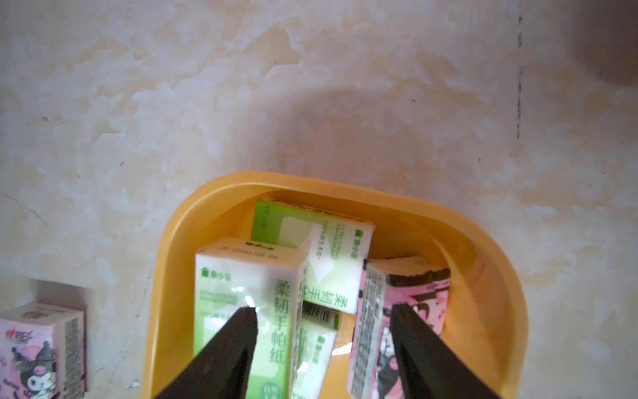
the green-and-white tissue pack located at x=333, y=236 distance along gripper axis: 1.7 in
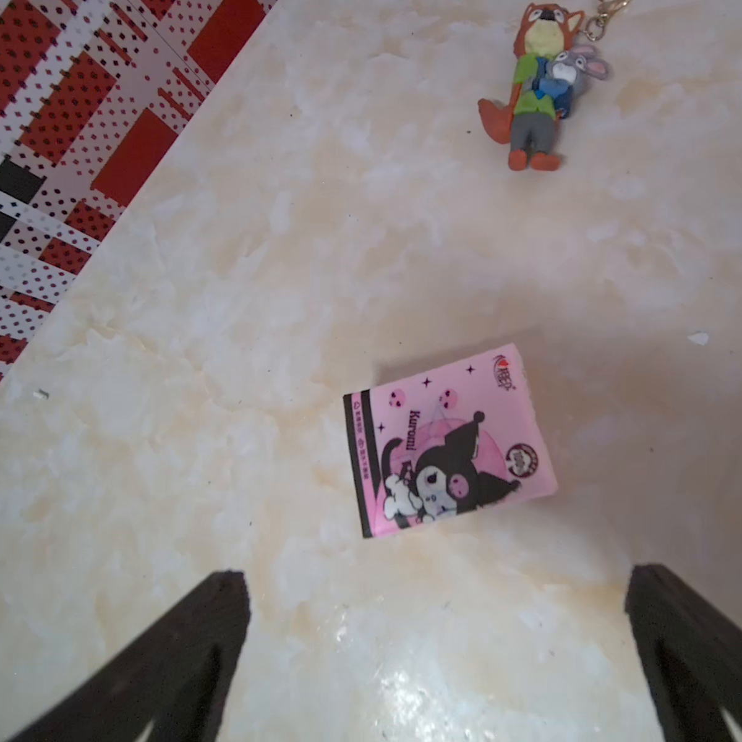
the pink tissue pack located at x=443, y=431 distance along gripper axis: 2.6 in
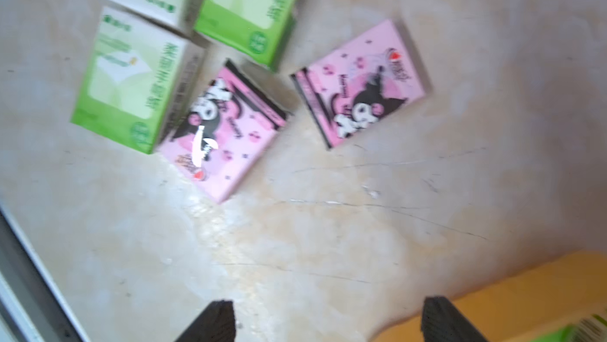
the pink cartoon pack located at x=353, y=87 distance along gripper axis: 5.0 in
